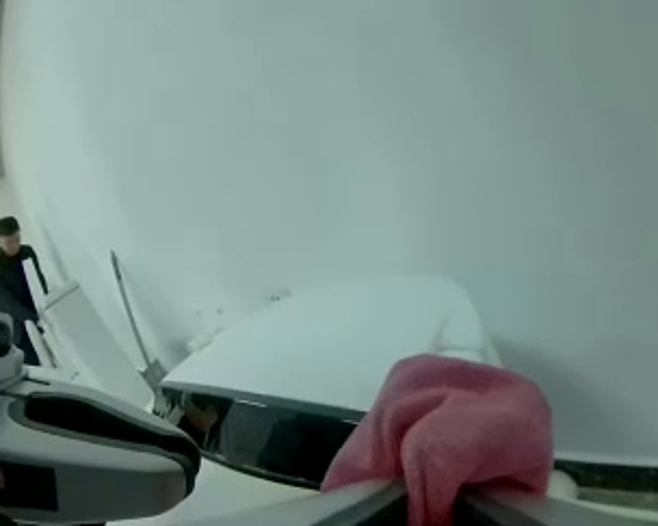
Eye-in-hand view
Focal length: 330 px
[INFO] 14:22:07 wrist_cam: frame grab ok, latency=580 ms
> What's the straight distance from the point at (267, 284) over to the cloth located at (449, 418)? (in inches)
The distance is about 23.7in.
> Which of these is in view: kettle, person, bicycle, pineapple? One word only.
Person
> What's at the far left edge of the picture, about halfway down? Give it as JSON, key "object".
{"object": "person in dark clothes"}
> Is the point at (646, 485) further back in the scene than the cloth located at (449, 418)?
yes
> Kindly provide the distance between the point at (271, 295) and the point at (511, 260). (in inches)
Looks like 18.6in.
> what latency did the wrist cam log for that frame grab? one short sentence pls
The logged latency was 580 ms.
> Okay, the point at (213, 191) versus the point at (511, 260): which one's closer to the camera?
The closer one is the point at (511, 260).
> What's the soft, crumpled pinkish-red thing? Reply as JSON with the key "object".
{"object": "cloth"}
